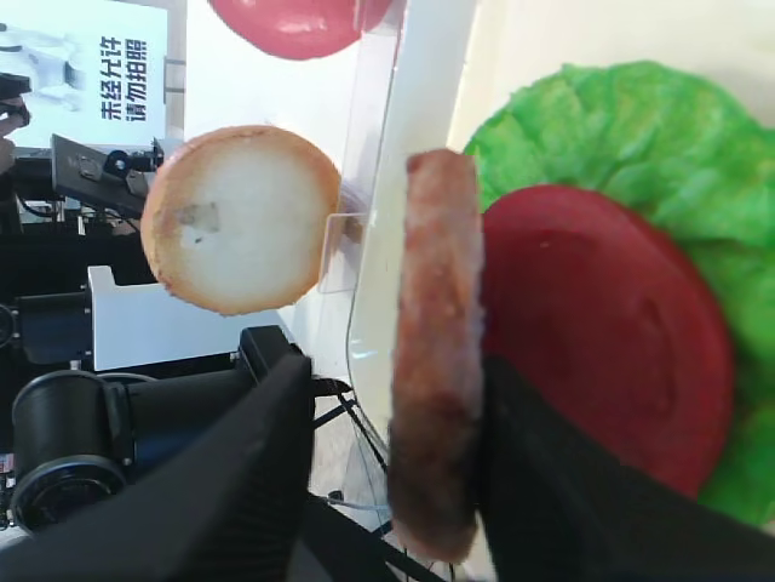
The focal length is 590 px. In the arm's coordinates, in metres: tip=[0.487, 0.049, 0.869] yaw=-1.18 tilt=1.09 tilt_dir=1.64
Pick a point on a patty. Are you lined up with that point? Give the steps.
Patty: pixel (436, 352)
Where the gripper would land if it went straight down: (561, 367)
Gap right in the image ≈ 0.019 m (as if seen from straight overhead; perspective puts the point's pixel left of the landing spot)
Gap up in the image ≈ 0.012 m
Image right, in the arm's axes = (cos(yaw), sin(yaw)) = (cos(-1.18), sin(-1.18)) = (0.381, -0.925)
Image up, in the arm's axes = (-sin(yaw), cos(yaw)) = (0.925, 0.381)
Move = gap right × image right + gap up × image up = 0.019 × (0.381, -0.925) + 0.012 × (0.925, 0.381) = (0.018, -0.013) m
Goal = tip + move = (0.487, 0.049) + (0.018, -0.013) = (0.505, 0.036) m
Distance to move = √(0.018² + (-0.013)²) = 0.022 m
Lined up (within 0.02 m)? 0.022 ≥ 0.02, so no
